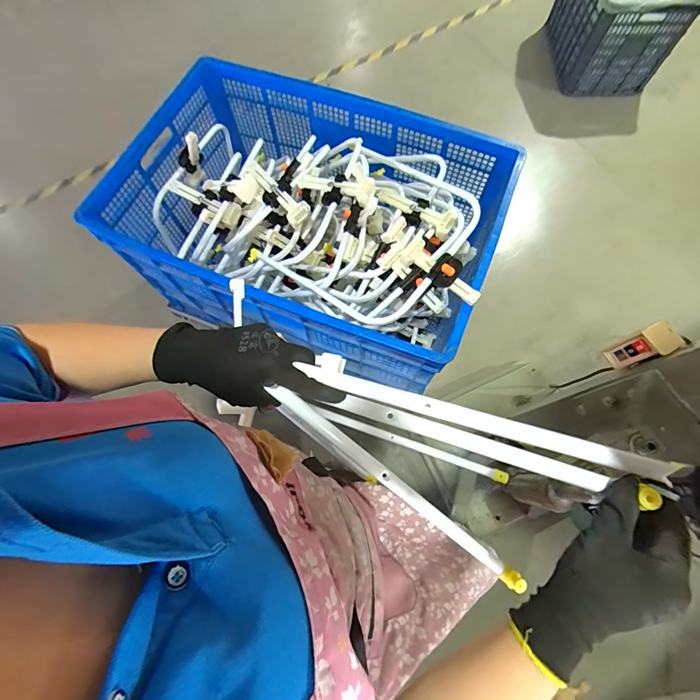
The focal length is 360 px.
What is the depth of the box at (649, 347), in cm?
61.0
